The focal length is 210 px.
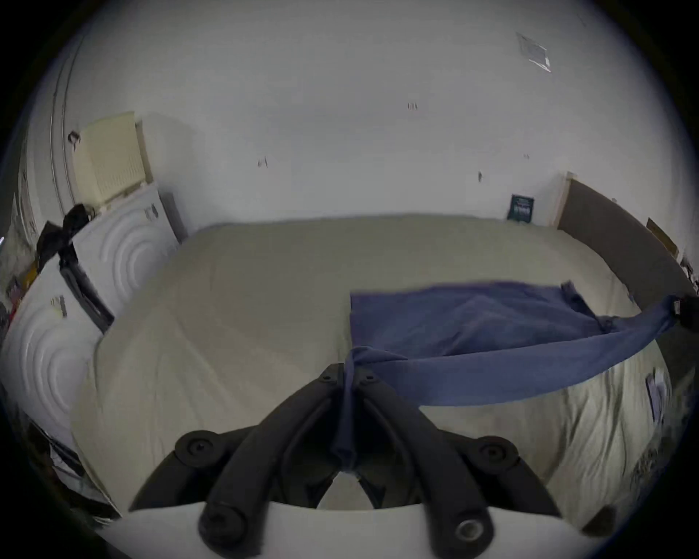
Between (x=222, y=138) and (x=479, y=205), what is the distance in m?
1.245

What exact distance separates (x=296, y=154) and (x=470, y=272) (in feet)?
2.578

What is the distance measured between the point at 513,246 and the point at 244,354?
85.7cm

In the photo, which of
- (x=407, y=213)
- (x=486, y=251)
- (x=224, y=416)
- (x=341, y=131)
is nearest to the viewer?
(x=224, y=416)

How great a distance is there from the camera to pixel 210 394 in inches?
10.21

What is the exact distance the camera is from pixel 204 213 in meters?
0.918

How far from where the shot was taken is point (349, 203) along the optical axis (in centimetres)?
87.7

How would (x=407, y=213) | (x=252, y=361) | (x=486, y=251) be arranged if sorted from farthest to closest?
(x=407, y=213), (x=486, y=251), (x=252, y=361)

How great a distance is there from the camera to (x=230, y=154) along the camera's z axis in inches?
28.80

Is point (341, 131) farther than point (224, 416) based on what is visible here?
Yes

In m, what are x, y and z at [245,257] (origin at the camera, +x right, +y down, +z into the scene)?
(-0.326, -0.072, 0.591)

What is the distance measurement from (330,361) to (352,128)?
31.96 inches

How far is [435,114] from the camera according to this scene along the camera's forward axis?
0.602 metres

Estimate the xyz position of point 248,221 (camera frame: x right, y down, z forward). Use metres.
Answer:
(-0.518, -0.302, 0.949)

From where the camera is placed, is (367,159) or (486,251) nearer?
(486,251)

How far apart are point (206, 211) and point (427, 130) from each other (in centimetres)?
114.9

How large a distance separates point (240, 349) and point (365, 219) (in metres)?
0.627

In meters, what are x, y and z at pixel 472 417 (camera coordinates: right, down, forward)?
(0.175, 0.197, 0.218)

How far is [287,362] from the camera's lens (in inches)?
12.32

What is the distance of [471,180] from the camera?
75.9 centimetres

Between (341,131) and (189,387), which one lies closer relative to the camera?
(189,387)

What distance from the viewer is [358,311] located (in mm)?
378

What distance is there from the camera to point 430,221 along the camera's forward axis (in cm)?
74.9
